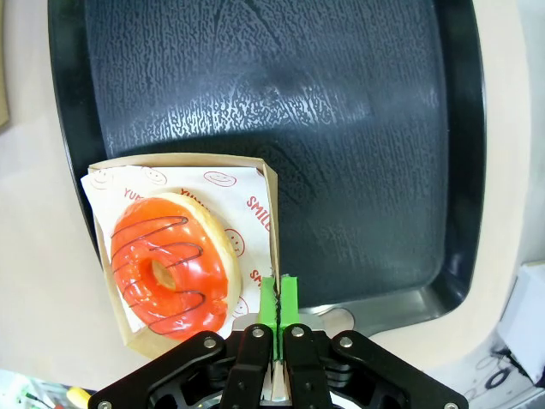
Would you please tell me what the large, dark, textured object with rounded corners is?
A black serving tray.
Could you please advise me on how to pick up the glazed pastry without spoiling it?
Please hold it gently by its sides so that the glaze doesn't smear and the dough isn't squashed.
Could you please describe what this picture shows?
A black gripper with green-tipped fingers is at the edge of a paper-lined cardboard box holding a glazed donut, which sits on a dark tray on a pale table.
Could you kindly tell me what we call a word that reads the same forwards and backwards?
A word like that is called a palindrome.
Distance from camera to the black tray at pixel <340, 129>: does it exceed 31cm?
no
